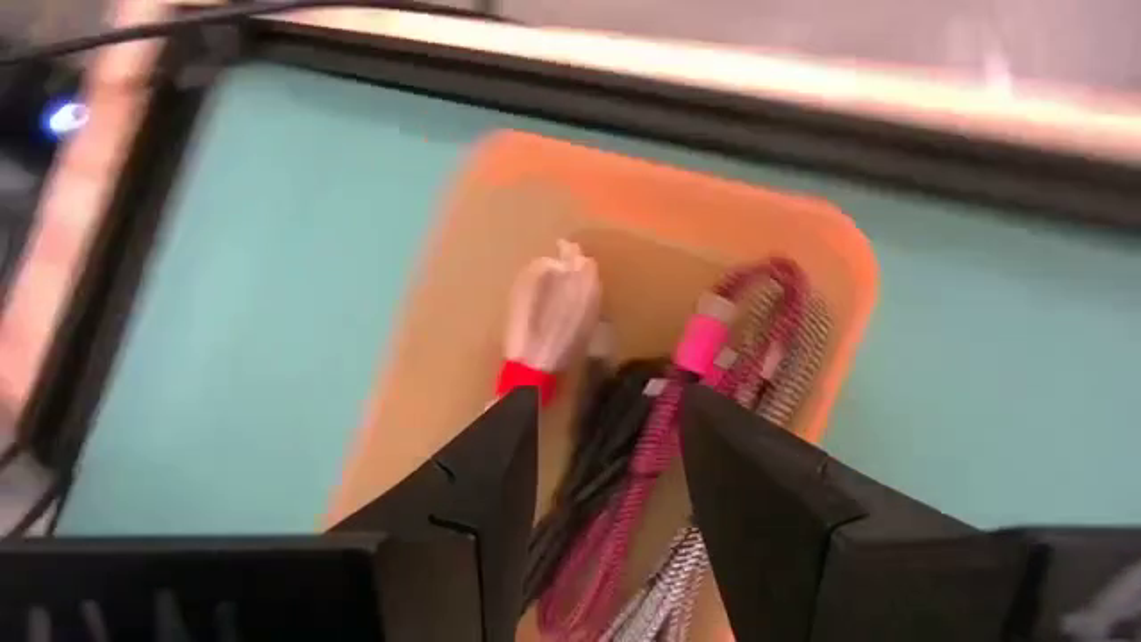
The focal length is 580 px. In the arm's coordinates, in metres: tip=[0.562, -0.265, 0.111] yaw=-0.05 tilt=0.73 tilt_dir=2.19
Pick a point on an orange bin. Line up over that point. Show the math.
Orange bin: at (667, 223)
Spot straight below the gripper: (728, 419)
Gap right in the picture ~ -0.016 m
Gap up in the picture ~ 0.066 m
Picture right, in the arm's axes = (cos(yaw), sin(yaw)) = (cos(-0.05), sin(-0.05)) = (0.999, -0.050)
Picture up, in the arm's axes = (-sin(yaw), cos(yaw)) = (0.050, 0.999)
Move = gap right * picture right + gap up * picture up = -0.016 * (0.999, -0.050) + 0.066 * (0.050, 0.999) = (-0.013, 0.067) m
Target = tip + move = (0.562, -0.265) + (-0.013, 0.067) = (0.549, -0.198) m
Distance to move = sqrt((-0.013)**2 + 0.067**2) = 0.068 m
Already lined up (within 0.02 m)? 0.068 >= 0.02, so no
